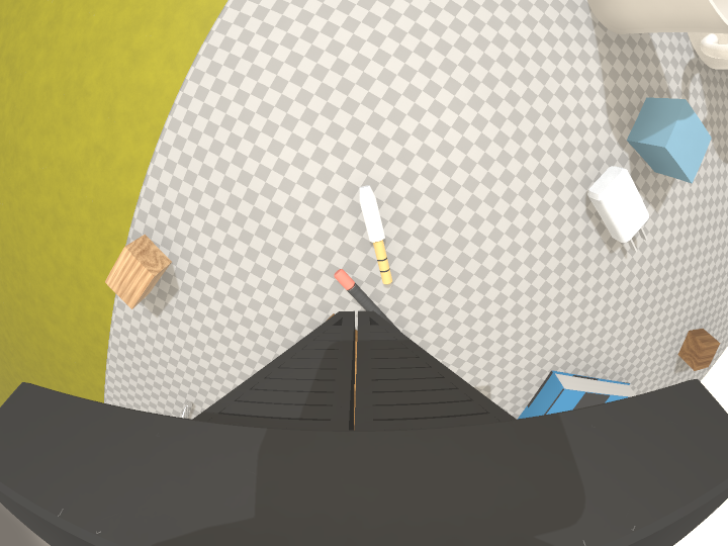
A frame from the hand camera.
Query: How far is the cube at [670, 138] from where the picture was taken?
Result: 14.0 centimeters
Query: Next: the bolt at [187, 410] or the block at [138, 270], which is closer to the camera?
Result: the block
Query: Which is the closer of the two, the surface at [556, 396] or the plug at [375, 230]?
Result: the plug at [375, 230]
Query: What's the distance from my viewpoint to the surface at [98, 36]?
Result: 71.3 centimeters
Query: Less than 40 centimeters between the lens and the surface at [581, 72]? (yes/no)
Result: yes
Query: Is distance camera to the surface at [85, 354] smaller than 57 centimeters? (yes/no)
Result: no
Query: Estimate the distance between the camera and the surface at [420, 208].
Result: 20.3 centimeters
